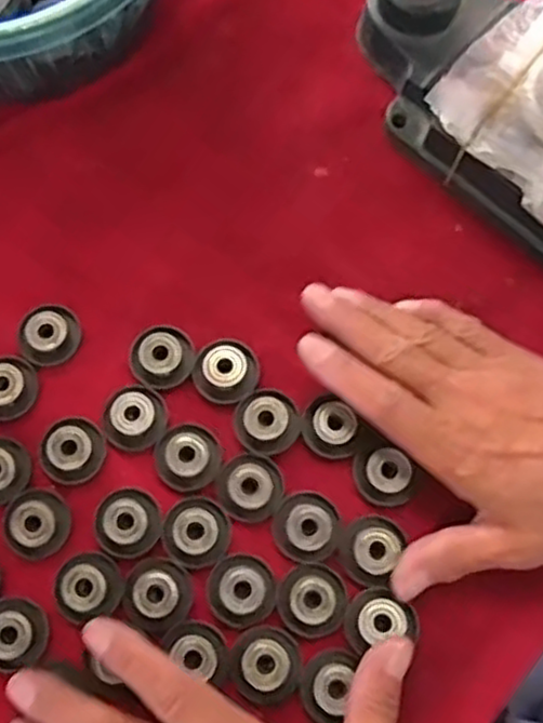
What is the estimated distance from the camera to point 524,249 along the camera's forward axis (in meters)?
0.413

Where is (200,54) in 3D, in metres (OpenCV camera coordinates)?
(-0.041, -0.175, 0.431)

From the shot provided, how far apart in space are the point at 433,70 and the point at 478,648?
298 millimetres

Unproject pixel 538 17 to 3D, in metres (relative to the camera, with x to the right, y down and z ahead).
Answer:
(0.143, -0.185, 0.413)

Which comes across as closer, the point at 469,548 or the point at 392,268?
the point at 469,548

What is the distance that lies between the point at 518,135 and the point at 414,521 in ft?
0.664

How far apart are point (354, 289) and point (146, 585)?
18.1cm

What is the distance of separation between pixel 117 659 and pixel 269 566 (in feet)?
0.269

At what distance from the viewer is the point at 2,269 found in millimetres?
400

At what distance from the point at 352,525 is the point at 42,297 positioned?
199 mm

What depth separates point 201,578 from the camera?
1.208 feet

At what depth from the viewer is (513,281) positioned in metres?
0.411

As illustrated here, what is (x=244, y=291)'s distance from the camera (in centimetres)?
40.8

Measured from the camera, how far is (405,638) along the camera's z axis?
0.342 metres

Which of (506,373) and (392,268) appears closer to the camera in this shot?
(506,373)

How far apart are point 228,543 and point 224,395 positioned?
0.073 meters

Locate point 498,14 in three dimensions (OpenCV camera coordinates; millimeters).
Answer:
(124, -190, 419)

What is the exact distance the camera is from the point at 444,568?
0.352 m

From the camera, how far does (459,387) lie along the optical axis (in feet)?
1.176

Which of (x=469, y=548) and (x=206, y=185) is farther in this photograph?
(x=206, y=185)

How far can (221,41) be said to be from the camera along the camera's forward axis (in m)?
0.435
